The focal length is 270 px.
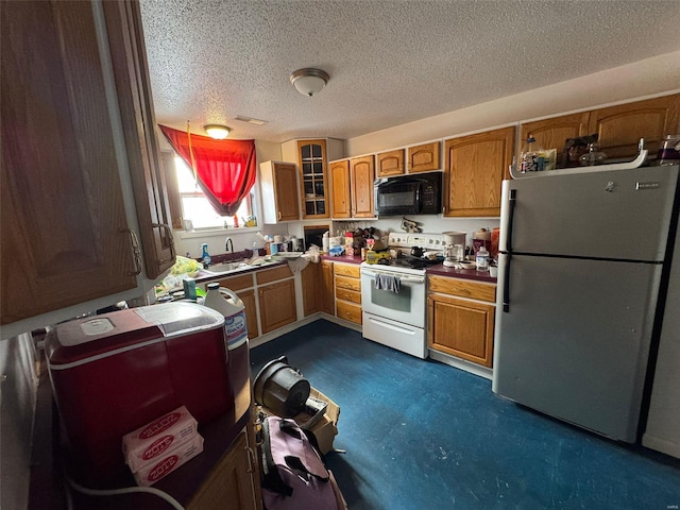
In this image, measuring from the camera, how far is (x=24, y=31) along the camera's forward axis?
40 centimetres

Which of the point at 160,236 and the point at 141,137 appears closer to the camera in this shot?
the point at 141,137

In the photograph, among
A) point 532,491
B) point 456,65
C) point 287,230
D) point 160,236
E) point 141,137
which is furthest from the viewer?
point 287,230

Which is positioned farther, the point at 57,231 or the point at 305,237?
the point at 305,237

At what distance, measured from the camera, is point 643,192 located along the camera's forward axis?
4.54ft

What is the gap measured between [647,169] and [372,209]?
6.98 ft

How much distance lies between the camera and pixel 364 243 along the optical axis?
329cm

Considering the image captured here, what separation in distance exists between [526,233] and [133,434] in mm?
2099

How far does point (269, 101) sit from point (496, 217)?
85.1 inches

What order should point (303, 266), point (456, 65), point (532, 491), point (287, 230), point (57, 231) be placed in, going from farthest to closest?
point (287, 230) > point (303, 266) > point (456, 65) > point (532, 491) > point (57, 231)

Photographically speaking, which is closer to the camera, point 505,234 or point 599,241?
point 599,241

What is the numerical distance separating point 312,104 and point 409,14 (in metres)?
1.20

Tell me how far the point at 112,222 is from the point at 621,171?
7.12ft

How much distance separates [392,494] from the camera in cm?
139

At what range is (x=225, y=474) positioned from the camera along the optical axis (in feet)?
2.34

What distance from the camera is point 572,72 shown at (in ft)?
6.49

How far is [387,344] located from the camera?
277 centimetres

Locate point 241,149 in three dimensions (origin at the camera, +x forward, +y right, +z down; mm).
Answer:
(3326, -1221, -1314)

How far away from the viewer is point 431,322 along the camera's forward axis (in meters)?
2.45

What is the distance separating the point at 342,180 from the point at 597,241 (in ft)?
8.08

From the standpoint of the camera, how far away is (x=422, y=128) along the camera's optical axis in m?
2.93

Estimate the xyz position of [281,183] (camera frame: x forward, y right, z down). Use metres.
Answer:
(3.35, -0.74, -0.90)

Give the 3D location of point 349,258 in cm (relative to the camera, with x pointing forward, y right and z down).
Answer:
(312, 11, 4)
